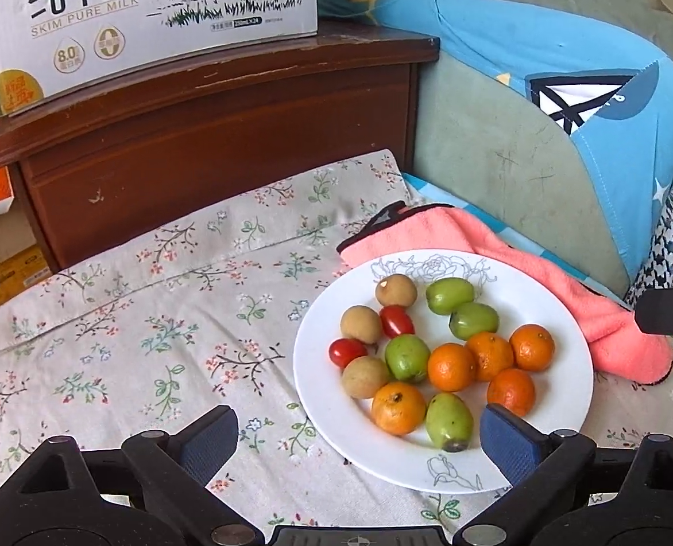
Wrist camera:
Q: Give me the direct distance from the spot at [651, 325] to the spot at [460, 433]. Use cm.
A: 12.2
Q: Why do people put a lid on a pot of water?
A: A lid traps heat so the water boils sooner.
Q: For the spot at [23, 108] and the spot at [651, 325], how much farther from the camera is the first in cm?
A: 17.3
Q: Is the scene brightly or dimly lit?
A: Fairly brightly lit
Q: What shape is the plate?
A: The plate is round.
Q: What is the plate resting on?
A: It rests on a pale fabric with a floral print, partly over a pink cloth.
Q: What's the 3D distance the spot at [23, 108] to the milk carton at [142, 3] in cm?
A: 15.0
